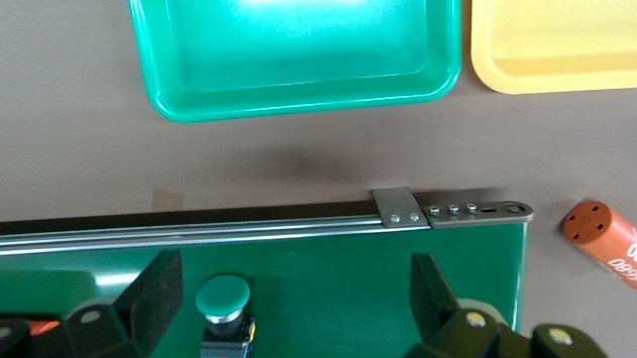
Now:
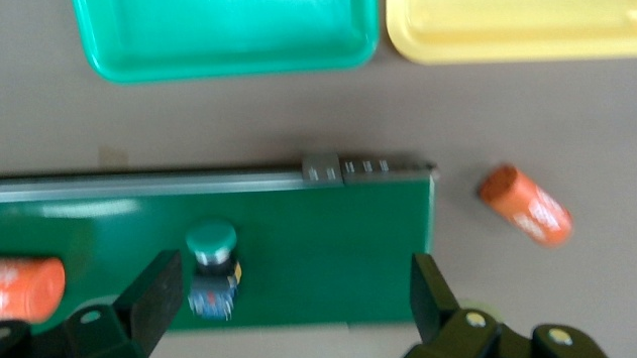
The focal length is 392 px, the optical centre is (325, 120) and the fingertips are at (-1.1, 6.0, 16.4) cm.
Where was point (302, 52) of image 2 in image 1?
[376, 86]
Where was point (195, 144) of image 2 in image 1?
[258, 185]
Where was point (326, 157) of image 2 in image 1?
[402, 199]
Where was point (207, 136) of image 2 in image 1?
[271, 176]
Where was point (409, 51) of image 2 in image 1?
[492, 81]
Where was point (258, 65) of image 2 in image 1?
[332, 100]
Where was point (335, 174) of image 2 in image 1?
[419, 218]
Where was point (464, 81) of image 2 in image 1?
[548, 111]
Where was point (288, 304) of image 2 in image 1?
out of view
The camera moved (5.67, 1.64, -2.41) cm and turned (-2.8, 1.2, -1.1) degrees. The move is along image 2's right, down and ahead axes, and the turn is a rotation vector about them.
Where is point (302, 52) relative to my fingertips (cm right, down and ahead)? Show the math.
Match in image 1: (376, 86)
Lens distortion: small
Corrected for the turn = (376, 86) rotated by (2.8, -1.2, 1.1) degrees = (369, 68)
Shift in x = 369 - 302 = 67 px
Pixels from centre = 369 - 325 = 44 px
Depth = (focal length * move right - pixels from centre * move ahead) / shift = (392 * 5.67 - 44 * (-2.41)) / 67 = (2222.64 - (-106.04)) / 67 = 2328.68 / 67 = 34.8 cm
Right of the camera = (x - centre x) * depth / focal length = (302 - 325) * 34.8 / 392 = -2.0 cm
Down from the camera = (y - centre y) * depth / focal length = (52 - 120) * 34.8 / 392 = -6.0 cm
From the fingertips = (right, down, depth) - fingertips = (-2.0, -6.0, 34.8) - (-1.1, 6.0, 16.4) = (-0.9, -12.0, 18.4) cm
Between the fingers? no
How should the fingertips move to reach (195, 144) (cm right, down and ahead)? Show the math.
Match in image 1: (258, 185)
Lens distortion: small
Corrected for the turn = (258, 185) rotated by (2.8, -1.2, 1.1) degrees = (249, 164)
Shift in x = 249 - 195 = 54 px
Pixels from centre = 249 - 325 = -76 px
Depth = (focal length * move right - pixels from centre * move ahead) / shift = (392 * 5.67 - (-76) * (-2.41)) / 54 = (2222.64 - 183.16) / 54 = 2039.48 / 54 = 37.8 cm
Right of the camera = (x - centre x) * depth / focal length = (195 - 325) * 37.8 / 392 = -12.5 cm
Down from the camera = (y - centre y) * depth / focal length = (144 - 120) * 37.8 / 392 = 2.3 cm
From the fingertips = (right, down, depth) - fingertips = (-12.5, 2.3, 37.8) - (-1.1, 6.0, 16.4) = (-11.4, -3.7, 21.4) cm
Between the fingers? no
